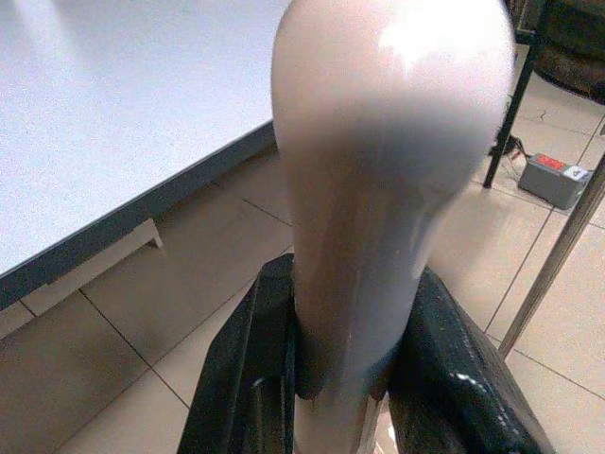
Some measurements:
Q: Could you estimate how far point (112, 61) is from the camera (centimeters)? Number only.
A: 29.5
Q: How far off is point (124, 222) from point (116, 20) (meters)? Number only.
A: 0.291
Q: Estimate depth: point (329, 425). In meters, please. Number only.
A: 0.083
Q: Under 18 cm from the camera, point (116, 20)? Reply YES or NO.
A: NO
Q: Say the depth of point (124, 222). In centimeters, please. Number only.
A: 18.7
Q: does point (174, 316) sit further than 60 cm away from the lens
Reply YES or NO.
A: YES
